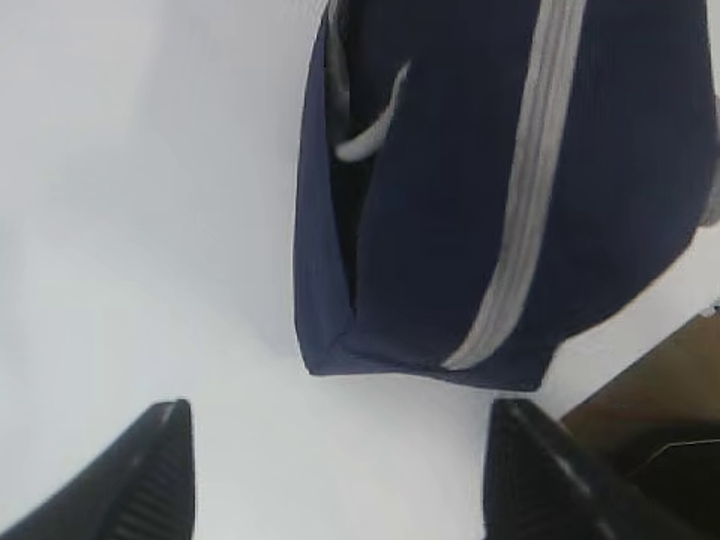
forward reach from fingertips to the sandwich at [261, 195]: Can't see any sandwich.
lunch bag pixel: [506, 147]
wrist-cam end effector alignment to the ruler at [289, 116]: Not found.
